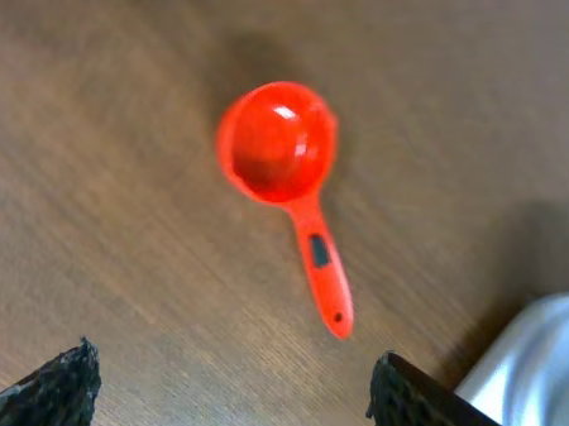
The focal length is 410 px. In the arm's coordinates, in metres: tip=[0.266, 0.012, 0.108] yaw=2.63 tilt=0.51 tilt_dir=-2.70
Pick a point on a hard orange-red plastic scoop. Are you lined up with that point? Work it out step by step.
Hard orange-red plastic scoop: at (276, 138)
Spot straight below the gripper: (166, 280)
Offset right in the image ≈ 0.058 m
Offset up in the image ≈ 0.076 m
Image right, in the arm's axes = (cos(yaw), sin(yaw)) = (cos(2.63), sin(2.63)) = (-0.872, 0.490)
Image up, in the arm's axes = (-sin(yaw), cos(yaw)) = (-0.490, -0.872)
Move = offset right · image right + offset up · image up = 0.058 · (-0.872, 0.490) + 0.076 · (-0.490, -0.872) = (-0.088, -0.038) m
New position = tip + move = (0.266, 0.012) + (-0.088, -0.038) = (0.178, -0.026) m
Length of the move = √((-0.088)² + (-0.038)²) = 0.096 m
Lined up (within 0.02 m)? 0.096 ≥ 0.02, so no
